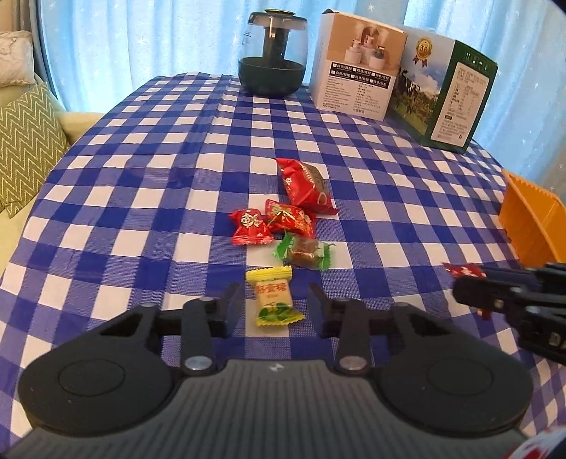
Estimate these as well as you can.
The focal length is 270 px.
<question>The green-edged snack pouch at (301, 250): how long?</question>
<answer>roughly 4.1 centimetres</answer>
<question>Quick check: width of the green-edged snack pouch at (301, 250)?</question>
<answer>roughly 2.3 centimetres</answer>
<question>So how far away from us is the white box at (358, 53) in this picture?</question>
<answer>roughly 35.8 centimetres</answer>
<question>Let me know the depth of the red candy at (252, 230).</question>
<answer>roughly 19.9 centimetres</answer>
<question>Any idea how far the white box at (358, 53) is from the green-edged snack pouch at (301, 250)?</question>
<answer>roughly 36.4 centimetres</answer>
